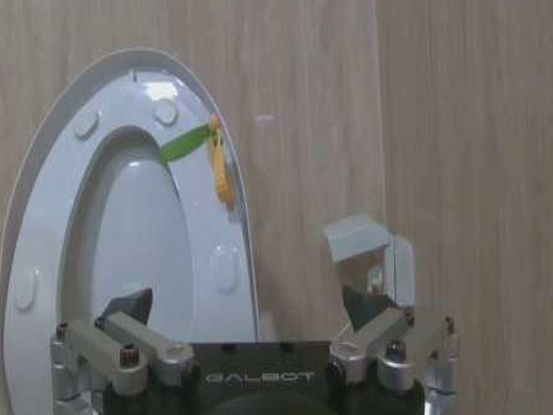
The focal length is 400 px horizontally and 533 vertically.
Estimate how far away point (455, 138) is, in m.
0.554
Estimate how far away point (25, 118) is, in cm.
92.5
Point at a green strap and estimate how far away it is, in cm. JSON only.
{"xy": [187, 142], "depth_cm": 60.3}
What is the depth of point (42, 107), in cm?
92.2
